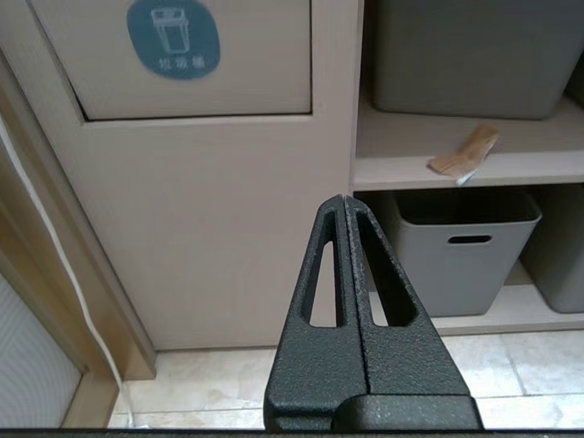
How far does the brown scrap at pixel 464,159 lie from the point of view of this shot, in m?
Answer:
approximately 0.606 metres
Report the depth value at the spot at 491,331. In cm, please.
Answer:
approximately 84.5 centimetres
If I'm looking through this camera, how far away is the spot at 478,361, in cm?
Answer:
approximately 80.9 centimetres
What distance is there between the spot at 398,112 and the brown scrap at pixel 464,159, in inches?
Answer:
approximately 6.8 inches
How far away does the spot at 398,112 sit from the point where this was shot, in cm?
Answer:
approximately 72.5 centimetres
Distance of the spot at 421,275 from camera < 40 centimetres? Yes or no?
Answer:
no
